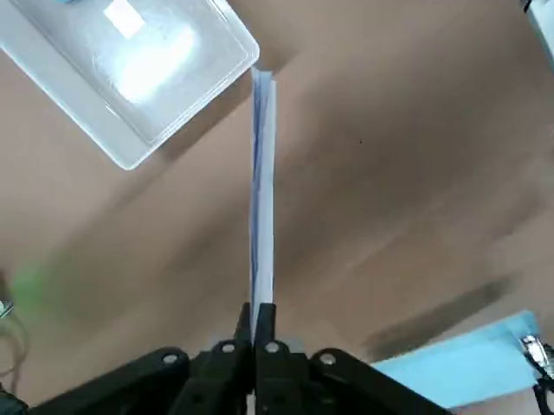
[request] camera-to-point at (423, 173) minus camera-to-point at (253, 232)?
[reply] Roughly 40.6 cm
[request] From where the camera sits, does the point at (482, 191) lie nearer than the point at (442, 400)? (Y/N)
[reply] N
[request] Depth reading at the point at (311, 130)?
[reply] Roughly 54.3 cm
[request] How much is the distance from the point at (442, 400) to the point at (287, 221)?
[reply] Roughly 34.6 cm
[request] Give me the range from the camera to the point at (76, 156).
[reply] Roughly 54.3 cm
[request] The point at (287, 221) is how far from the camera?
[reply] Roughly 60.0 cm
